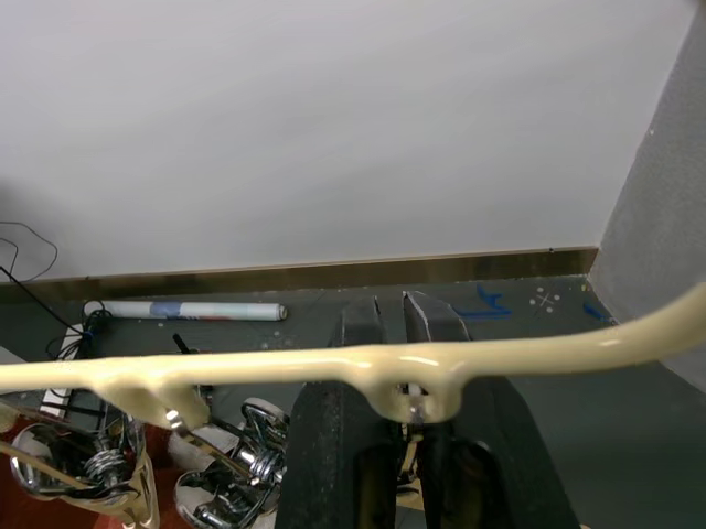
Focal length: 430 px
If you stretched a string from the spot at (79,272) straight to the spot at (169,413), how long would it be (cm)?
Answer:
Approx. 127 centimeters
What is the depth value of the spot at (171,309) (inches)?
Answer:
Approx. 44 inches
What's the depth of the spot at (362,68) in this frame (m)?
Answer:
Approx. 0.68 meters
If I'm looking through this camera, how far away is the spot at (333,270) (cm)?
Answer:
Approx. 104 centimeters
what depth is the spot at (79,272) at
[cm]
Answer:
Approx. 113 centimeters
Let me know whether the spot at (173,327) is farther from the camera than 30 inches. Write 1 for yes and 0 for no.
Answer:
1
